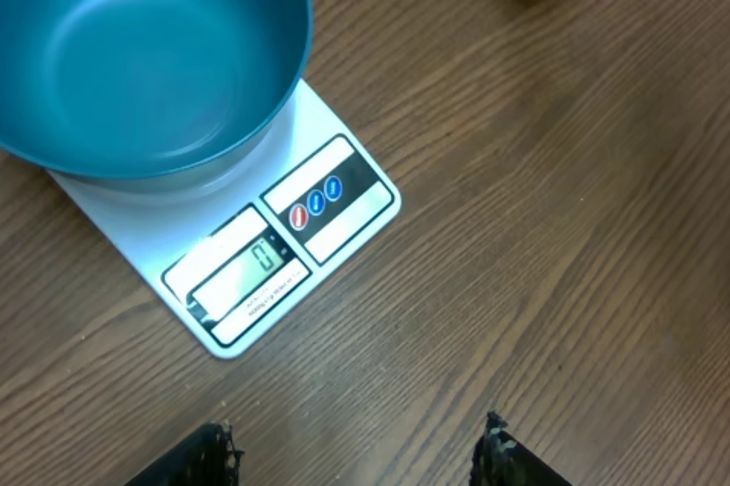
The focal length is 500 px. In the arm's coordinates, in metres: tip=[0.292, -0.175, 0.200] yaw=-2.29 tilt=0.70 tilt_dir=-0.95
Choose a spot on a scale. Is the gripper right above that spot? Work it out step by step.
Scale: at (232, 243)
Going straight down, the gripper lands at: (289, 408)
Offset right in the picture ≈ -0.037 m
Offset up in the picture ≈ 0.092 m
Picture right, in the arm's axes = (cos(yaw), sin(yaw)) = (cos(-2.29), sin(-2.29)) = (-0.659, -0.752)
Picture up, in the arm's axes = (-sin(yaw), cos(yaw)) = (0.752, -0.659)
Move = offset right * picture right + offset up * picture up = -0.037 * (-0.659, -0.752) + 0.092 * (0.752, -0.659) = (0.094, -0.033) m
Goal = tip + move = (0.292, -0.175) + (0.094, -0.033) = (0.386, -0.208) m
Distance to move = sqrt(0.094^2 + (-0.033)^2) = 0.100 m
Lined up (within 0.02 m)? 0.100 >= 0.02, so no
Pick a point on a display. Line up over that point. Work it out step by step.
Display: at (257, 262)
Going straight down, the gripper lands at: (289, 408)
Offset right in the picture ≈ -0.024 m
Offset up in the picture ≈ 0.083 m
Picture right, in the arm's axes = (cos(yaw), sin(yaw)) = (cos(-2.29), sin(-2.29)) = (-0.659, -0.752)
Picture up, in the arm's axes = (-sin(yaw), cos(yaw)) = (0.752, -0.659)
Move = offset right * picture right + offset up * picture up = -0.024 * (-0.659, -0.752) + 0.083 * (0.752, -0.659) = (0.078, -0.037) m
Goal = tip + move = (0.292, -0.175) + (0.078, -0.037) = (0.370, -0.212) m
Distance to move = sqrt(0.078^2 + (-0.037)^2) = 0.086 m
Lined up before moving (within 0.02 m)? 0.086 >= 0.02, so no
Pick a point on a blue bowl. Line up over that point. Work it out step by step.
Blue bowl: at (118, 89)
Going straight down, the gripper lands at: (289, 408)
Offset right in the picture ≈ -0.104 m
Offset up in the picture ≈ 0.170 m
Picture right, in the arm's axes = (cos(yaw), sin(yaw)) = (cos(-2.29), sin(-2.29)) = (-0.659, -0.752)
Picture up, in the arm's axes = (-sin(yaw), cos(yaw)) = (0.752, -0.659)
Move = offset right * picture right + offset up * picture up = -0.104 * (-0.659, -0.752) + 0.170 * (0.752, -0.659) = (0.196, -0.034) m
Goal = tip + move = (0.292, -0.175) + (0.196, -0.034) = (0.488, -0.209) m
Distance to move = sqrt(0.196^2 + (-0.034)^2) = 0.199 m
Lined up before moving (within 0.02 m)? 0.199 >= 0.02, so no
